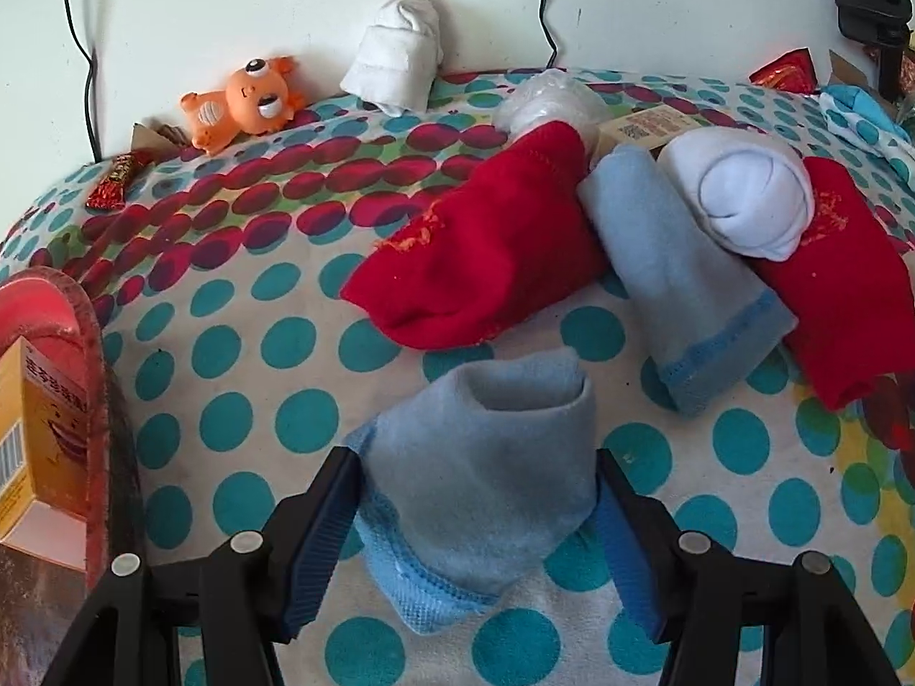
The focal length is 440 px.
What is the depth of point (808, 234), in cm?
13.2
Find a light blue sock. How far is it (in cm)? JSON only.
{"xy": [483, 467], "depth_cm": 9.6}
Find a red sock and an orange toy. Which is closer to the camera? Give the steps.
Red sock: pixel (506, 243), depth: about 12.7 cm
Orange toy: pixel (255, 103), depth: about 24.1 cm
Compare the depths: 12.7 < 24.1
Closer to the camera: red sock
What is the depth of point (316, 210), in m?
0.212
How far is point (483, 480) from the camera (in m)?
0.095
